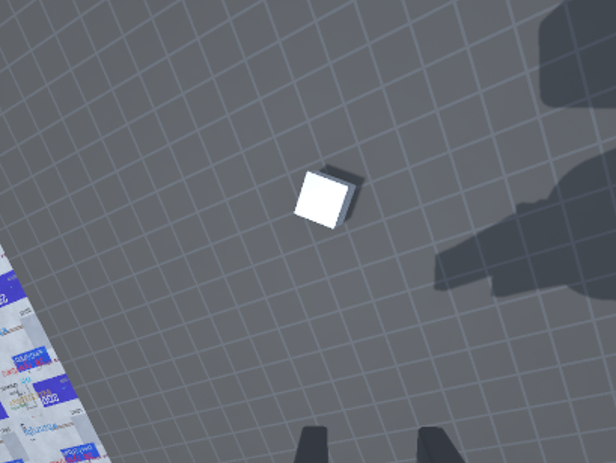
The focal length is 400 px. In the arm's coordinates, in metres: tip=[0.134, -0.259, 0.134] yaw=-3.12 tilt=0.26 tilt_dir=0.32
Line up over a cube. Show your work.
Cube: at (324, 199)
Going straight down, the gripper lands at: (403, 304)
Error right in the picture ≈ -0.047 m
Error up in the picture ≈ 0.065 m
Picture right, in the arm's axes = (cos(yaw), sin(yaw)) = (cos(-3.12), sin(-3.12)) = (-1.000, -0.022)
Picture up, in the arm's axes = (-sin(yaw), cos(yaw)) = (0.022, -1.000)
Move = error right * picture right + error up * picture up = -0.047 * (-1.000, -0.022) + 0.065 * (0.022, -1.000) = (0.048, -0.064) m
Goal = tip + move = (0.134, -0.259) + (0.048, -0.064) = (0.182, -0.323) m
Length of the move = sqrt(0.048^2 + (-0.064)^2) = 0.080 m
Lined up already (within 0.02 m)? 0.080 >= 0.02, so no
